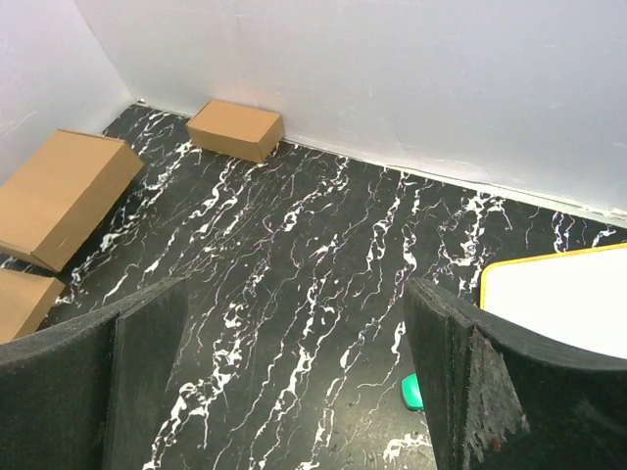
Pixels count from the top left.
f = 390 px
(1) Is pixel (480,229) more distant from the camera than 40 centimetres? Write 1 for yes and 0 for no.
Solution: 1
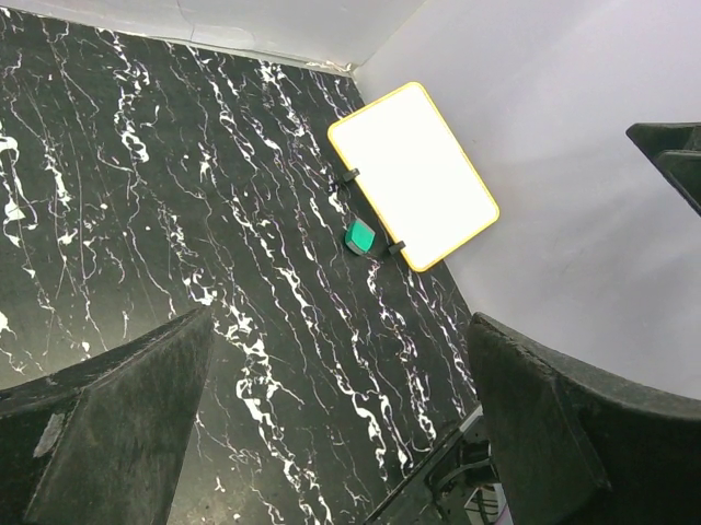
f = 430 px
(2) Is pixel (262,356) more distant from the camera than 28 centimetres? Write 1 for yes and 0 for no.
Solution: 1
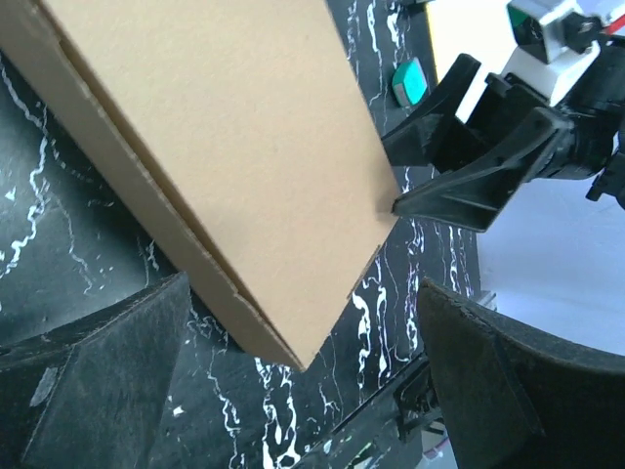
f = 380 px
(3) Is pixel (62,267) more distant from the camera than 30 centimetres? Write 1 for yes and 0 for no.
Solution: 0
